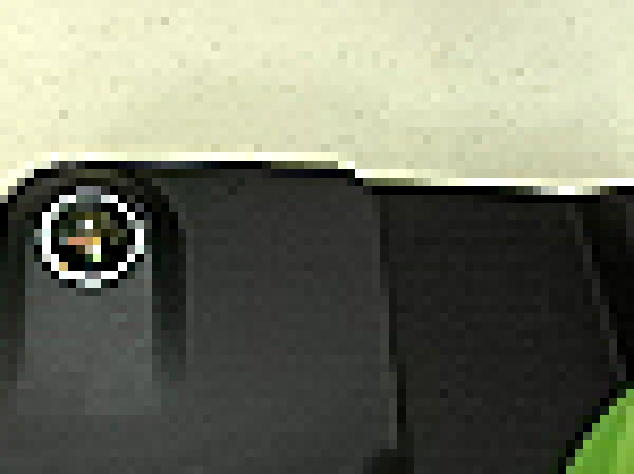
Prompt: What depth would a depth sensor at the camera report for the spot at pixel <418, 71> in inches?
Response: 34.8 inches

Prompt: What is the distance between the camera and the spot at pixel <215, 122> in inches?
Response: 32.0 inches

Prompt: Find the depth of the spot at pixel <604, 198>. (Unit: inches)
Response: 22.6 inches

Prompt: Next: the spot at pixel <595, 351> or the spot at pixel <342, 334>, which is closer to the camera?
Response: the spot at pixel <342, 334>

Prompt: how far the spot at pixel <595, 351> from the spot at pixel <215, 122>
(Unit: inches)
Response: 18.0 inches

